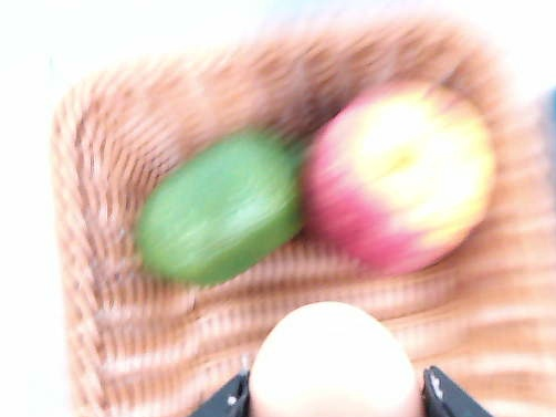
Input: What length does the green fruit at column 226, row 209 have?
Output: 0.080 m
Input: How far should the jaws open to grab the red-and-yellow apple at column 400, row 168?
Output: 0.077 m
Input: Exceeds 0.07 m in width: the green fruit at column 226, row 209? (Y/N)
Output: N
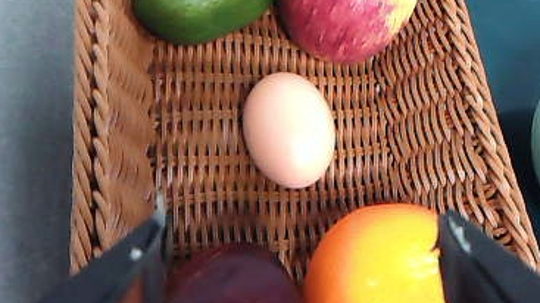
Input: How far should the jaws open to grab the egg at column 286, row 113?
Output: 0.044 m
